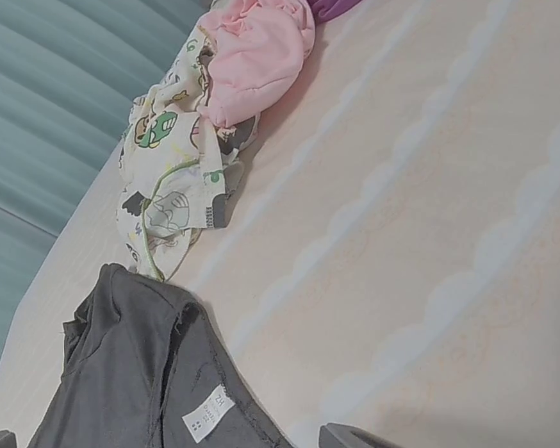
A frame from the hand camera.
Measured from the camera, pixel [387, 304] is 151mm away.
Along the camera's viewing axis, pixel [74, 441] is 234mm out.
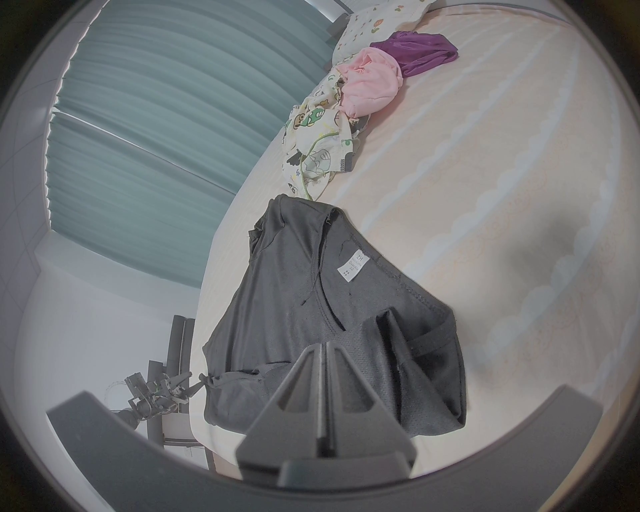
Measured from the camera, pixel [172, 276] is 1904mm away.
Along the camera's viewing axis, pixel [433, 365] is 87mm out.
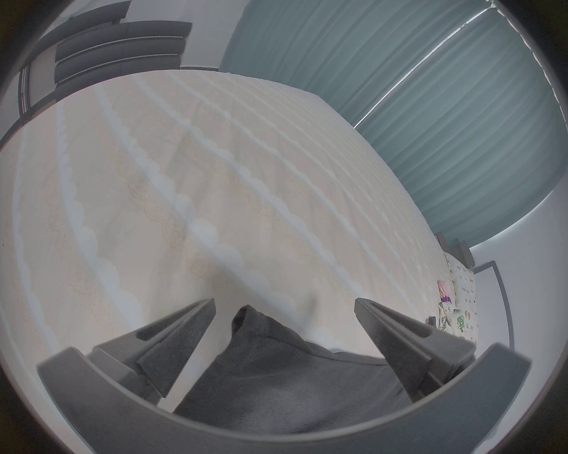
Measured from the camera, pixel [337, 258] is 181mm away.
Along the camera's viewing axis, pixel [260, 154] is 196mm out.
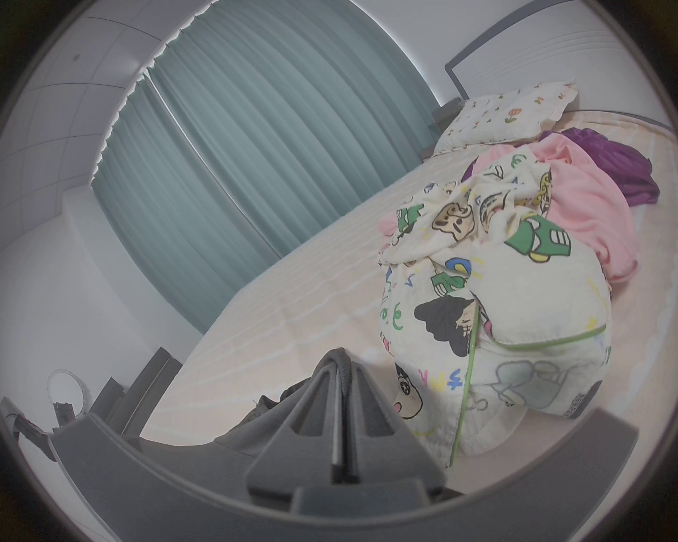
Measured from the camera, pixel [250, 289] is 984mm away.
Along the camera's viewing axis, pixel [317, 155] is 1117mm out.
